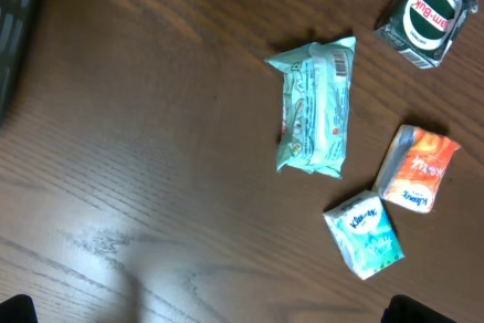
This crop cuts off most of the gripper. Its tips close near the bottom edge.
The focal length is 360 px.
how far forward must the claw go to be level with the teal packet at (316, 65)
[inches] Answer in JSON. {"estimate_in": 9.6}
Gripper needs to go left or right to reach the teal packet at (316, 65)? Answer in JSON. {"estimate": "right"}
